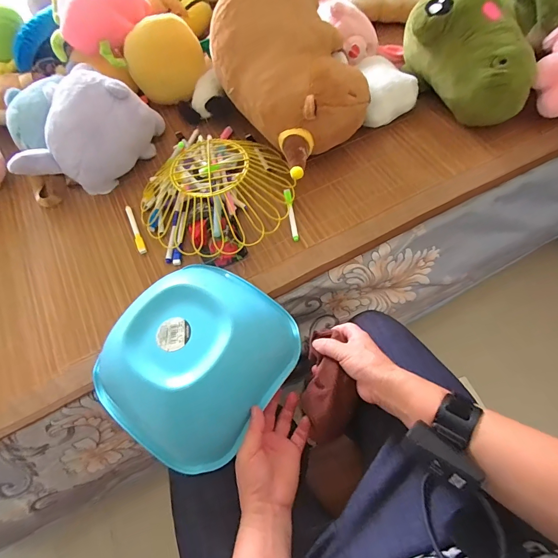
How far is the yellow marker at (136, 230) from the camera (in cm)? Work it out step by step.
Edges: (127, 205), (143, 254)
Real size across the view ≈ 9.4 cm
Size in the image = sqrt((143 - 127)^2 + (254 - 205)^2) = 52 px
Focal length ≈ 340 px
Distance = focal length * real size / size in the image = 340 * 9.4 / 52 = 61.5 cm
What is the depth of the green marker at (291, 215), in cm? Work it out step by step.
Edges: (287, 189), (296, 241)
Real size across the view ≈ 9.7 cm
Size in the image = sqrt((296 - 287)^2 + (241 - 189)^2) = 53 px
Distance = focal length * real size / size in the image = 340 * 9.7 / 53 = 62.2 cm
